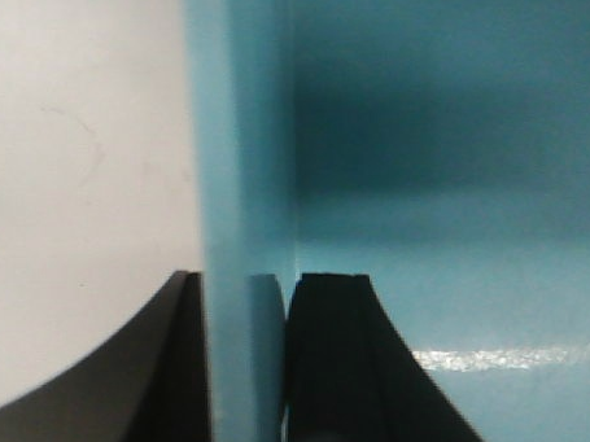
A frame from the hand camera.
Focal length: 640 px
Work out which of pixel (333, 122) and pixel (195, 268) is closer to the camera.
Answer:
pixel (333, 122)
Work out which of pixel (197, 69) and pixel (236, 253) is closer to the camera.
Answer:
pixel (236, 253)
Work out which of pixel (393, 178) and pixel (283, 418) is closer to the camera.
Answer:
pixel (283, 418)
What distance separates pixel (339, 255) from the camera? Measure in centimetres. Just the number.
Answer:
18.2
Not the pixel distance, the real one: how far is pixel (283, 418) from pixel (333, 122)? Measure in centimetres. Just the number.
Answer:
10.4
